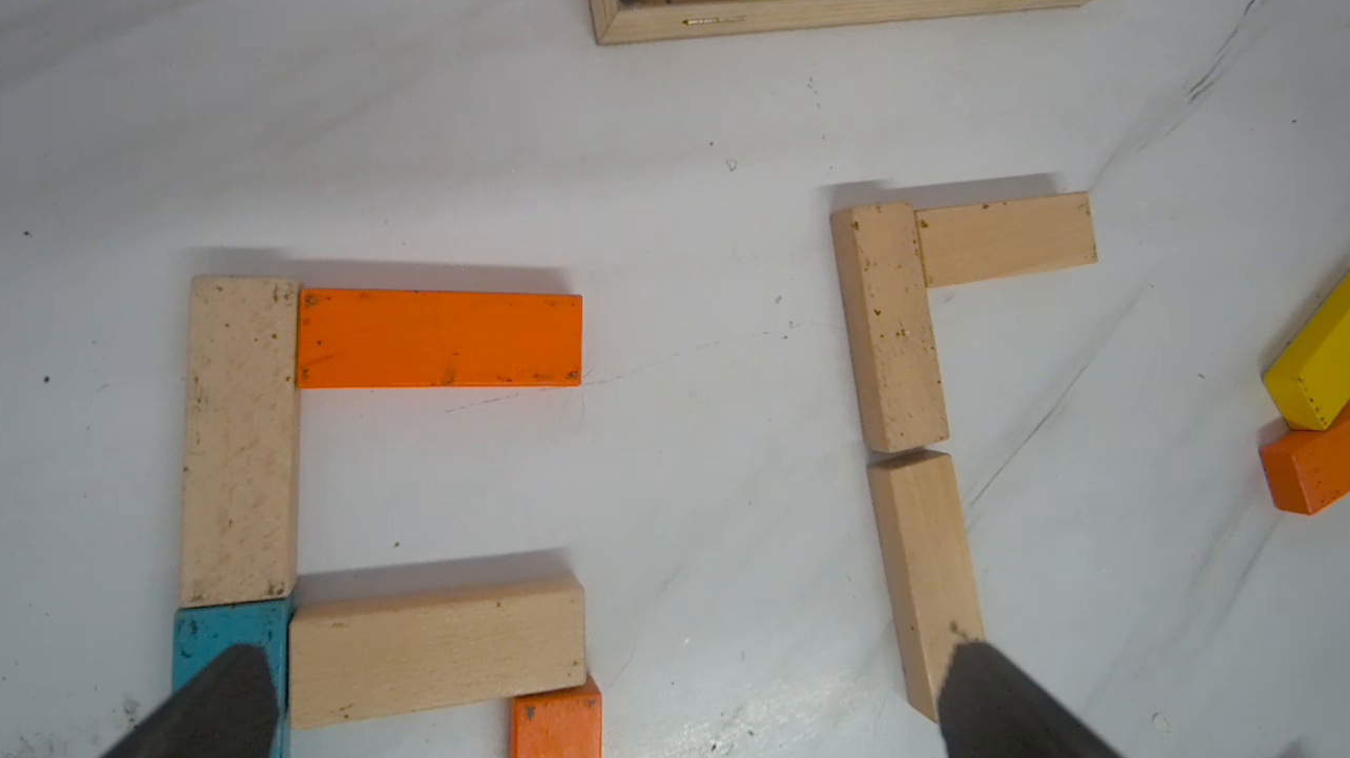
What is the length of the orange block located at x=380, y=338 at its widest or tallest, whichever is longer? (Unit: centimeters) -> It comes to about 8.8 centimeters.
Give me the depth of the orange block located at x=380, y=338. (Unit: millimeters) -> It's 221 millimeters away.
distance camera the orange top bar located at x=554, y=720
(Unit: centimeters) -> I'd say 22.4 centimeters.
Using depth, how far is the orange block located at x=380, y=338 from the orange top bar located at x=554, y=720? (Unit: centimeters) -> 12.7 centimeters
